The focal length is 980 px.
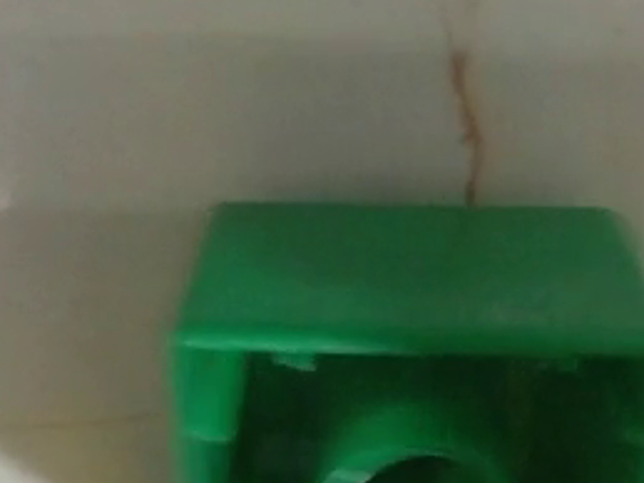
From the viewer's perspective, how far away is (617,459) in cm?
6.7

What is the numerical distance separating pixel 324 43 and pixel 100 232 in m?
0.025

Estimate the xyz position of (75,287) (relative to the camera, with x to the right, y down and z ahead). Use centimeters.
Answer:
(-2.1, 0.4, 8.4)

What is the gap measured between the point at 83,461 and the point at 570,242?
1.96 inches

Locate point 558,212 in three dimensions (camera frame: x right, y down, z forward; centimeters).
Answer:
(1.8, -0.2, 7.5)

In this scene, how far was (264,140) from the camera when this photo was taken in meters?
0.077

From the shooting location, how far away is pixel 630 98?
0.075 meters

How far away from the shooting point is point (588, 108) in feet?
0.247

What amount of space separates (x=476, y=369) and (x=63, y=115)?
37 millimetres

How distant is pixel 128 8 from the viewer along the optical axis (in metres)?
0.073

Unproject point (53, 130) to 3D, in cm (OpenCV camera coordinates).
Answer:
(-2.1, -0.9, 7.8)

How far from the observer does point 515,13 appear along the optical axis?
0.072 m

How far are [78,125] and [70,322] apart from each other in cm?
1.8

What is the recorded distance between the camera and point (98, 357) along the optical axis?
0.285ft

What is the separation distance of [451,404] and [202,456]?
0.018 m

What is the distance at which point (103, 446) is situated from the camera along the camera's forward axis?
0.091 metres

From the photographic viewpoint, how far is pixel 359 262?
69 mm
